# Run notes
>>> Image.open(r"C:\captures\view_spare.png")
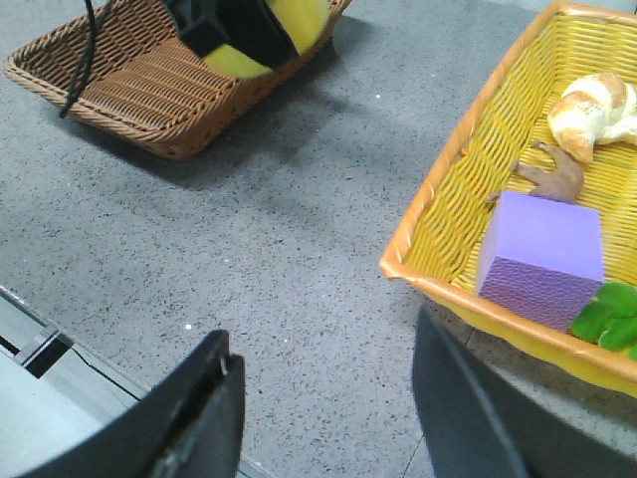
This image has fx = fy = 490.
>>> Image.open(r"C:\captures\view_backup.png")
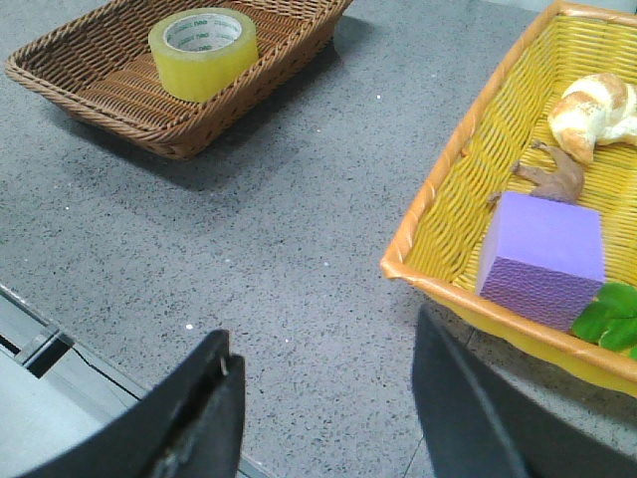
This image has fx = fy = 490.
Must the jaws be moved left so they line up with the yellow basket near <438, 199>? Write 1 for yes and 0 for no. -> 0
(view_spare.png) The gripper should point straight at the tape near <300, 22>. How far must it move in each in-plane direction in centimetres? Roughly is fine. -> 2cm to the left and 8cm up should do it.
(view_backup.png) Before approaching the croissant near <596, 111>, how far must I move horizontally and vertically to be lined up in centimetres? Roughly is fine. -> Correction is 23cm to the right and 2cm up.
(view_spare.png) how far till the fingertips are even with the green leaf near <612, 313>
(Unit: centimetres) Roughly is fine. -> The green leaf near <612, 313>: 17cm.
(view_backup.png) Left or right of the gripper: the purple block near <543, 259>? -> Right!
